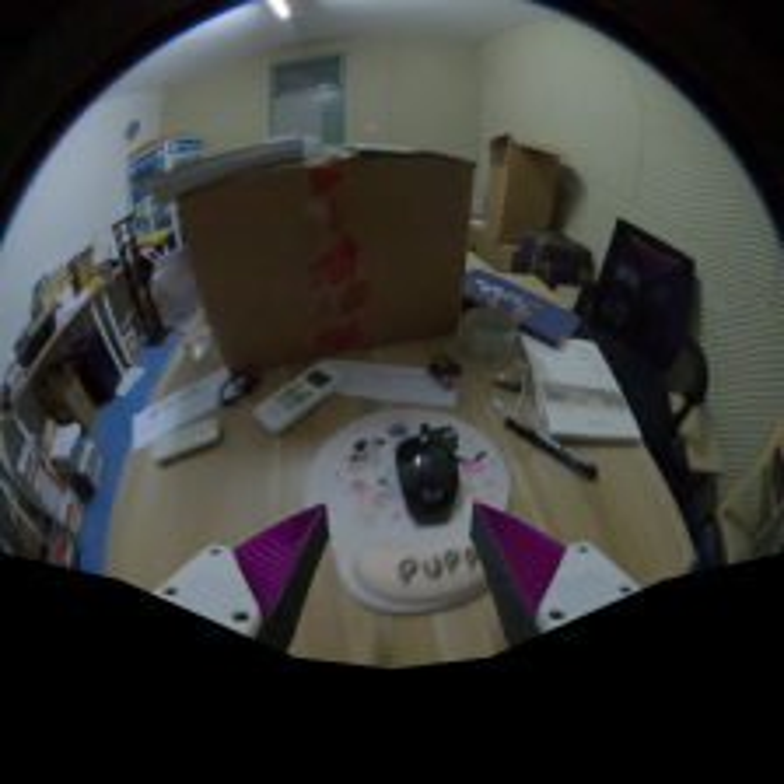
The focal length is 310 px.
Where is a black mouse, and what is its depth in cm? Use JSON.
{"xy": [428, 474], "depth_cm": 29.5}
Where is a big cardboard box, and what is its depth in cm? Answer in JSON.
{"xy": [316, 257], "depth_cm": 38.1}
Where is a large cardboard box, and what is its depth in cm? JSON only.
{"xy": [523, 176], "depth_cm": 148.7}
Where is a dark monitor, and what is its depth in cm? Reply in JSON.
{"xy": [642, 292], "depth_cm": 86.4}
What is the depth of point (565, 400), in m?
0.40
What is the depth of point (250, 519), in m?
0.29
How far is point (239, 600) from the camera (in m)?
0.07
